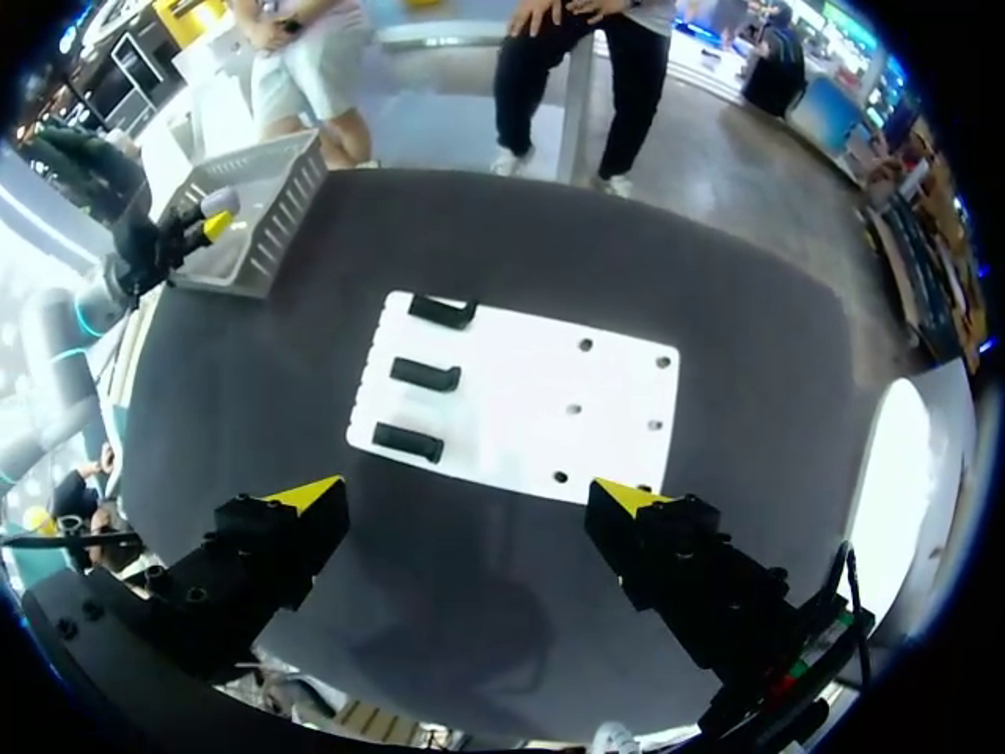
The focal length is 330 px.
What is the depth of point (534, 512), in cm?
27.1
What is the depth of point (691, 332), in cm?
29.5
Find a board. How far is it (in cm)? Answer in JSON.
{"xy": [534, 401], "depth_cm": 28.9}
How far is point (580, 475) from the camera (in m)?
0.270
